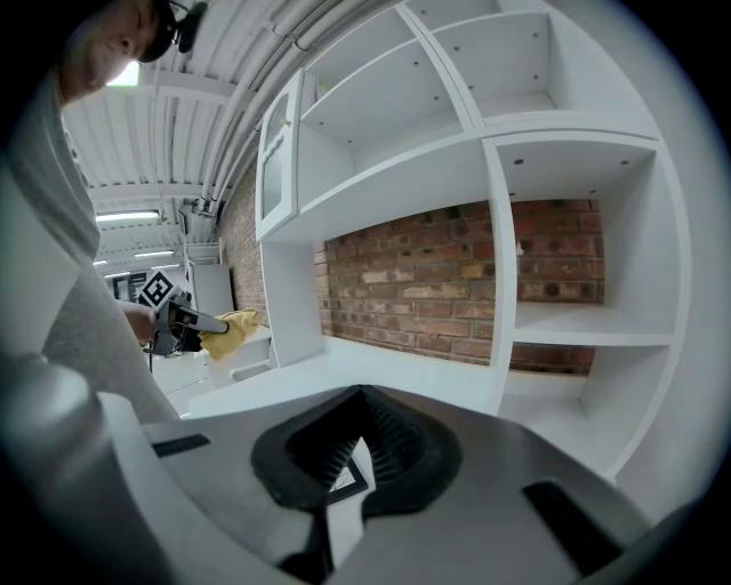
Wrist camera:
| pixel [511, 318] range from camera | 0.170 m |
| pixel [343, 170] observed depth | 0.506 m |
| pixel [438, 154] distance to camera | 0.192 m |
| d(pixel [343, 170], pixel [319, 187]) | 0.144 m |
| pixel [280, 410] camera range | 0.068 m |
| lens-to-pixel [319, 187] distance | 0.440 m |
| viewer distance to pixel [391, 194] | 0.324 m |
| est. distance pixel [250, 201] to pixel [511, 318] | 2.105 m |
